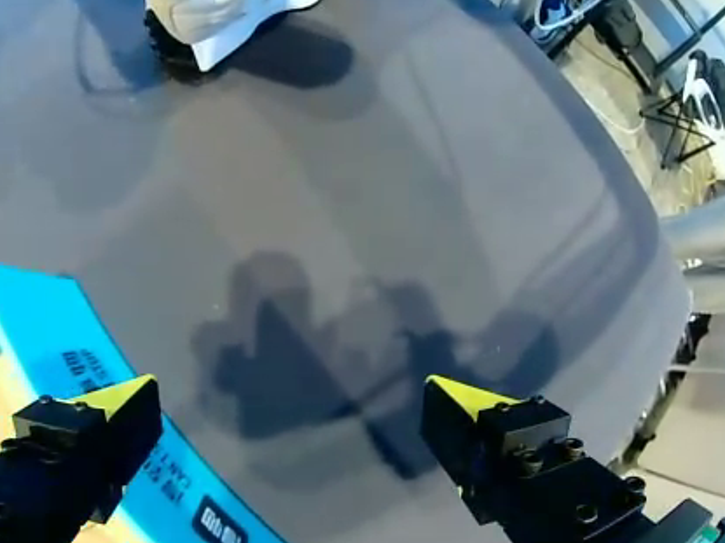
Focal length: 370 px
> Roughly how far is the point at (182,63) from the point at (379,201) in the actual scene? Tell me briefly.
Straight line: 0.256 meters.
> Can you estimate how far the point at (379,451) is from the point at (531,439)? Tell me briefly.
Roughly 0.279 meters in a straight line.
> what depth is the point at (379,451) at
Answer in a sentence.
The camera is 0.321 meters from the point at (379,451).
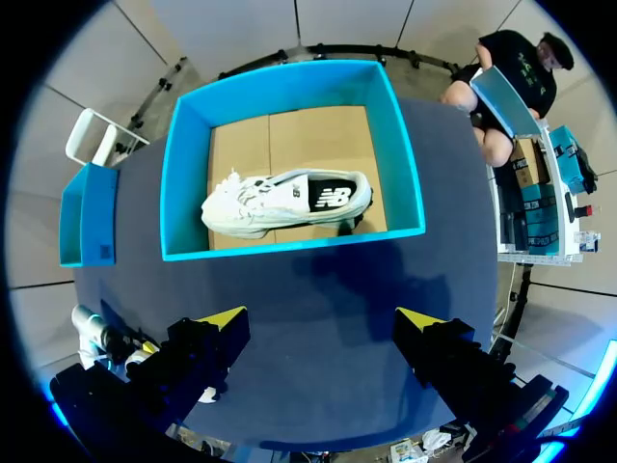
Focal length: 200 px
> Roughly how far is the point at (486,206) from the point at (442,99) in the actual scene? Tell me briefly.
Straight line: 0.693 meters.
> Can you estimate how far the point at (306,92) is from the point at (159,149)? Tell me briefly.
Roughly 0.421 meters in a straight line.
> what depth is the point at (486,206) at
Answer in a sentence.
The camera is 0.376 meters from the point at (486,206).
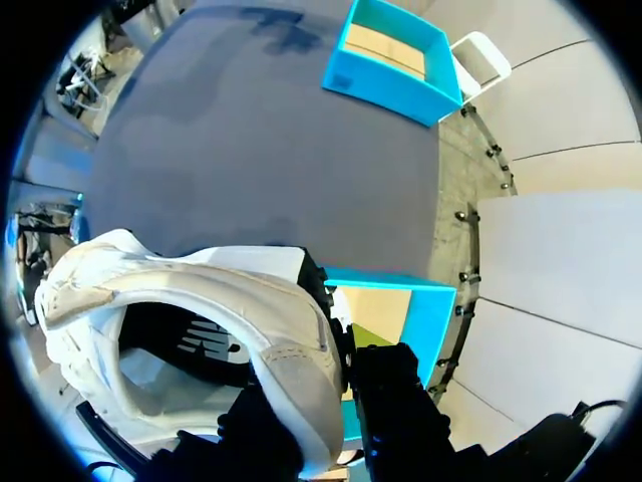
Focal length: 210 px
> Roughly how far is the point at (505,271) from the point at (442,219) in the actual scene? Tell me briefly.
Straight line: 0.648 meters.
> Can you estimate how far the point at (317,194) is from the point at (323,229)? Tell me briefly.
Roughly 0.072 meters in a straight line.
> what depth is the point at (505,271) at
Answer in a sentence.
The camera is 1.193 meters from the point at (505,271).
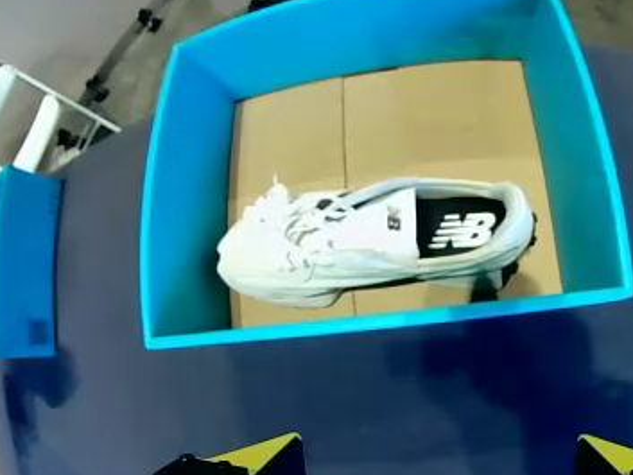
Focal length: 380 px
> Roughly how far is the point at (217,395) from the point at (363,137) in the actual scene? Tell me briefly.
Straight line: 0.334 meters.
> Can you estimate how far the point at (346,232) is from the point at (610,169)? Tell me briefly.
Roughly 0.200 meters in a straight line.
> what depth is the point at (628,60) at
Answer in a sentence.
The camera is 0.335 meters from the point at (628,60).
